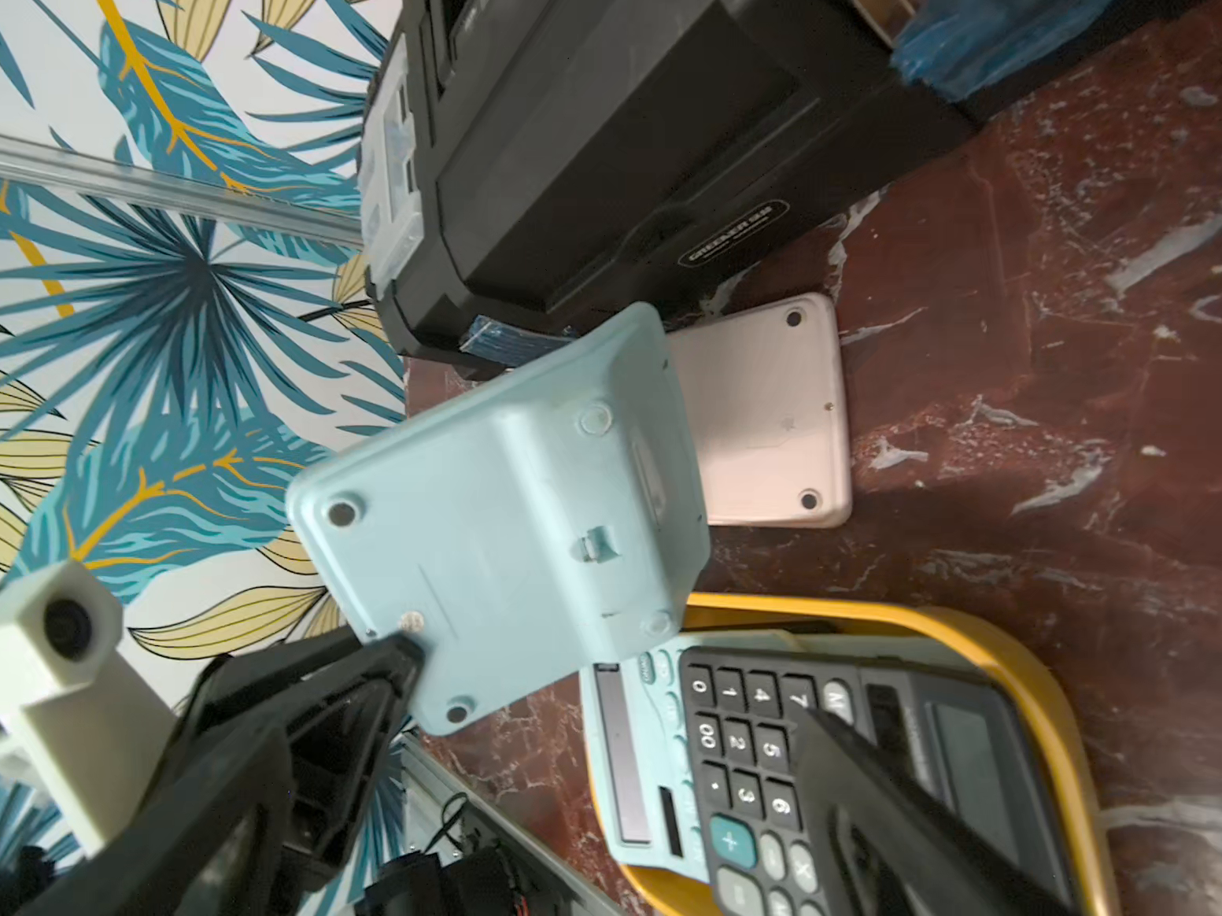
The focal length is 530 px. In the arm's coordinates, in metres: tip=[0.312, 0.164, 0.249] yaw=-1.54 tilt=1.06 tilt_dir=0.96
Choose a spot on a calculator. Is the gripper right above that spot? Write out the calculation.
Calculator: at (942, 724)
Where the gripper would land: (936, 609)
Gap right in the image ≈ 0.001 m
Gap up in the image ≈ -0.037 m
Image right, in the arm's axes = (cos(yaw), sin(yaw)) = (cos(-1.54), sin(-1.54)) = (0.031, -1.000)
Image up, in the arm's axes = (-sin(yaw), cos(yaw)) = (1.000, 0.031)
Move = gap right × image right + gap up × image up = 0.001 × (0.031, -1.000) + (-0.037) × (1.000, 0.031) = (-0.037, -0.002) m
Goal = tip + move = (0.312, 0.164) + (-0.037, -0.002) = (0.275, 0.162) m
Distance to move = √((-0.037)² + (-0.002)²) = 0.037 m
Lined up (within 0.02 m)? 0.037 ≥ 0.02, so no
